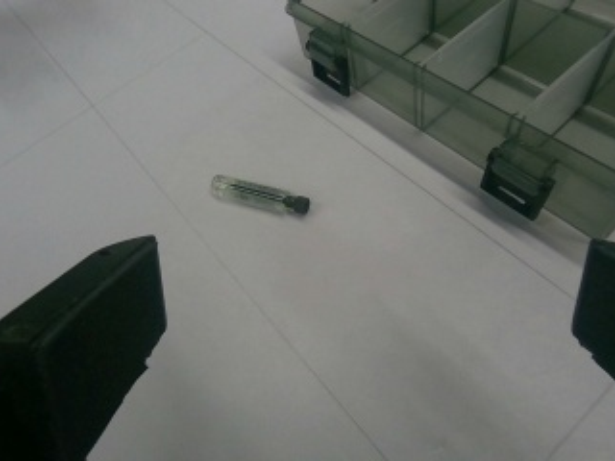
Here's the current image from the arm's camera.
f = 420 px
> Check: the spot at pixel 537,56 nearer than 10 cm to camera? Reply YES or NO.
NO
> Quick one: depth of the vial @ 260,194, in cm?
20.4
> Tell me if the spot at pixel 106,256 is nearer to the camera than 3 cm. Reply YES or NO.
NO
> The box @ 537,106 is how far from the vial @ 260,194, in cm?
12.5
